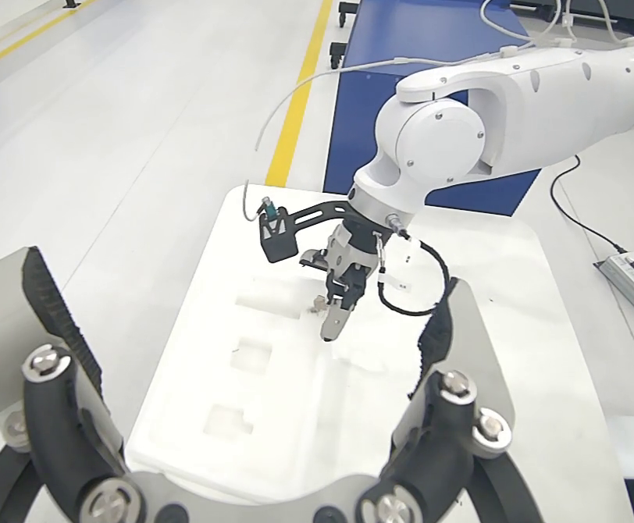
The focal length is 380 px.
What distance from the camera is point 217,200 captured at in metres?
1.620

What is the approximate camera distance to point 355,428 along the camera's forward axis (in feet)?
1.560

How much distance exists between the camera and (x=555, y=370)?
1.873 ft

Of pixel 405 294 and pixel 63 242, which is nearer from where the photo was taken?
pixel 405 294

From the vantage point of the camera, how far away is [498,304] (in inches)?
25.18

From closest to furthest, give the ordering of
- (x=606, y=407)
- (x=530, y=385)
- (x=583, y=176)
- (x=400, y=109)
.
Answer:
1. (x=400, y=109)
2. (x=530, y=385)
3. (x=606, y=407)
4. (x=583, y=176)

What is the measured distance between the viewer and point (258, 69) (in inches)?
98.26

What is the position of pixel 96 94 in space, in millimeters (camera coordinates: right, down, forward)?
(-1380, -1062, 2141)

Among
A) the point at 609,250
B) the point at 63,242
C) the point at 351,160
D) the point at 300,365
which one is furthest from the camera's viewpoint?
the point at 609,250

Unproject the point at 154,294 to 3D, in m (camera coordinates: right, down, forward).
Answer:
(-0.574, 0.119, 1.262)

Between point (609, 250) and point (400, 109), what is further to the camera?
point (609, 250)

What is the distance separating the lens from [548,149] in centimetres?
36.8

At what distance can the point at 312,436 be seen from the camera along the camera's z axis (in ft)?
1.516

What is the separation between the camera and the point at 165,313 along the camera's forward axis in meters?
1.219

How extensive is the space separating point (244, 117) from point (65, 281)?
133.7 centimetres

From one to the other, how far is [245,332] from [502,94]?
39.1 cm

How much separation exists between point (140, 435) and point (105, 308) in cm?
96.6

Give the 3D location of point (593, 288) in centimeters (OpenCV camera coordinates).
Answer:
(103.6, 10.1, 154.1)

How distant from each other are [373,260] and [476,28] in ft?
2.532

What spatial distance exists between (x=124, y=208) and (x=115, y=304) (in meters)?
0.515

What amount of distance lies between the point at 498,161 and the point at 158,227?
1.375 m

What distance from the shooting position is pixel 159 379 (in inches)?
17.35
